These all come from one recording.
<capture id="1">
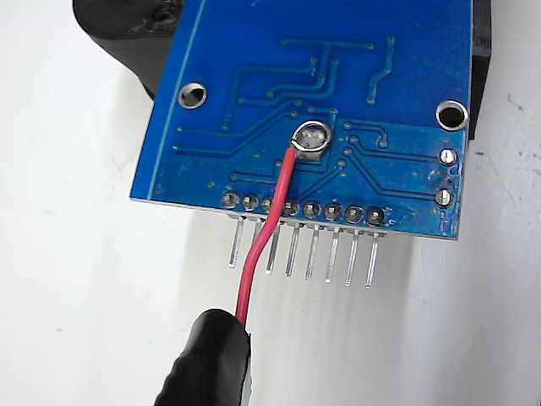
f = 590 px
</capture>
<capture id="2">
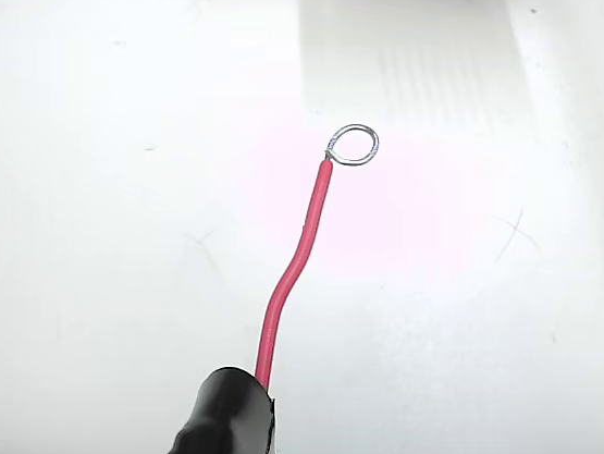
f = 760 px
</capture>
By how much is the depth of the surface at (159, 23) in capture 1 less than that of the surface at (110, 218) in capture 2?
3.3 inches
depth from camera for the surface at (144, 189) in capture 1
Approx. 6.1 inches
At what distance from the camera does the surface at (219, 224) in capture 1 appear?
Approx. 9.1 inches
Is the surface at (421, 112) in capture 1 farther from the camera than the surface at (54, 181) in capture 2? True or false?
False
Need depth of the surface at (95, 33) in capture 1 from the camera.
Approx. 7.1 inches
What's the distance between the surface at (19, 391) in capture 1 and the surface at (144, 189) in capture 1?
Approx. 6.0 inches
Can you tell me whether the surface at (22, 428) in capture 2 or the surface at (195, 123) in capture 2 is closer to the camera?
The surface at (22, 428) in capture 2
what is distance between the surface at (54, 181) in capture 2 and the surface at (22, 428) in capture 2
Approx. 3.7 inches
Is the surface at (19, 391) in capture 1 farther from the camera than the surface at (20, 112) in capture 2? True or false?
False
